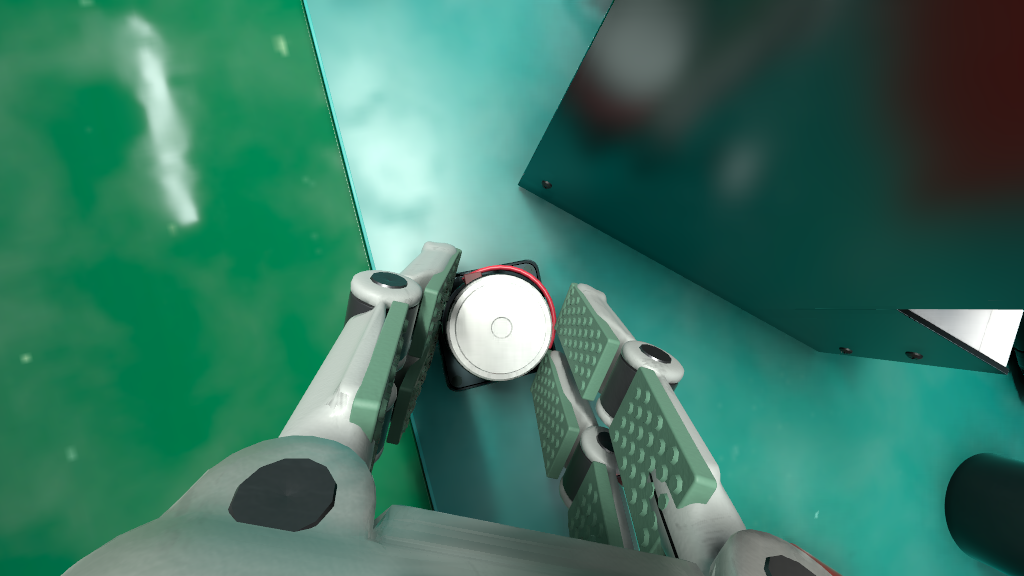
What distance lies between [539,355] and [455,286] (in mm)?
49

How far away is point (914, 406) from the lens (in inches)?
8.07

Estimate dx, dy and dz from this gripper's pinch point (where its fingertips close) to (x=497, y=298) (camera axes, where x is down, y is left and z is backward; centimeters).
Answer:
(-1.6, 0.1, -0.5)

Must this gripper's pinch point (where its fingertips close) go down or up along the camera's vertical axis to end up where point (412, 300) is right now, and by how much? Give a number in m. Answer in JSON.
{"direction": "up", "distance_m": 0.017}

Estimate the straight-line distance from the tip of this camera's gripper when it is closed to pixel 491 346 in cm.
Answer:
0.4

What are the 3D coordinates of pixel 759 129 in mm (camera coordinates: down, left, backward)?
(-35, -55, -81)

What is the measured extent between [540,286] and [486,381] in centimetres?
4.8

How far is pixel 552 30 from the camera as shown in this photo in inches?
7.20

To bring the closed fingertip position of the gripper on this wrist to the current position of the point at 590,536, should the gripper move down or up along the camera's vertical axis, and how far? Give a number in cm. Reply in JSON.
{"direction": "down", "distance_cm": 3.6}

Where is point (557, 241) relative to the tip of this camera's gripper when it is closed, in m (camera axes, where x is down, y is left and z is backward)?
(-0.043, -0.027, -0.050)

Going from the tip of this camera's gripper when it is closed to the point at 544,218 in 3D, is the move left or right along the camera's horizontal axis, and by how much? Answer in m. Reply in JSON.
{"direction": "right", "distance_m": 0.020}

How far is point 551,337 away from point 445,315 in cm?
4.5

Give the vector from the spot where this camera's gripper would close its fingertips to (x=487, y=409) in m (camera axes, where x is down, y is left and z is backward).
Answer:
(0.036, 0.007, -0.041)

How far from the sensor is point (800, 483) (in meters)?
0.19

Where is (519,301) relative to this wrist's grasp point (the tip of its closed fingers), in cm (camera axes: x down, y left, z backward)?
(-1.5, -0.7, -0.6)

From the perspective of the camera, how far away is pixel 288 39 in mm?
165

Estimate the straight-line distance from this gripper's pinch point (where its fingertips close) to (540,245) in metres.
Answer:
0.07

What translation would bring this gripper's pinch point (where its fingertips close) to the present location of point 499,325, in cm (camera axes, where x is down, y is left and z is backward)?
(-0.7, 0.0, -0.5)

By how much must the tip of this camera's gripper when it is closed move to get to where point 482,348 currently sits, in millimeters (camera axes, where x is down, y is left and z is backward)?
(1, 6, -3)

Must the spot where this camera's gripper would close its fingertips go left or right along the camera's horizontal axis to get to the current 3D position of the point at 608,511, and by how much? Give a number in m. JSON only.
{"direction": "right", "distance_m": 0.027}
